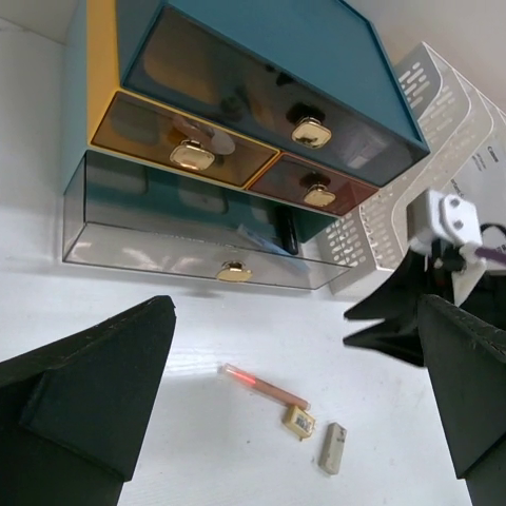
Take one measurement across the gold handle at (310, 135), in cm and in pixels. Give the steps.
Real size: about 2.8 cm
Opposite edges: (304, 145), (320, 122)
Size in pixels = sqrt((320 - 304)^2 + (145 - 122)^2) = 28 px
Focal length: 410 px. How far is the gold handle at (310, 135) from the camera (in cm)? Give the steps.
Depth = focal length * real size / size in pixels = 410 * 2.8 / 28 = 41.0 cm
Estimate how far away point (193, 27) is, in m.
0.284
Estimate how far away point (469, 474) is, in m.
0.104
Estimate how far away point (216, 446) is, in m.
0.395
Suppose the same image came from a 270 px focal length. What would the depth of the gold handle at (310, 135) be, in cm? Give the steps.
Depth = focal length * real size / size in pixels = 270 * 2.8 / 28 = 27.0 cm
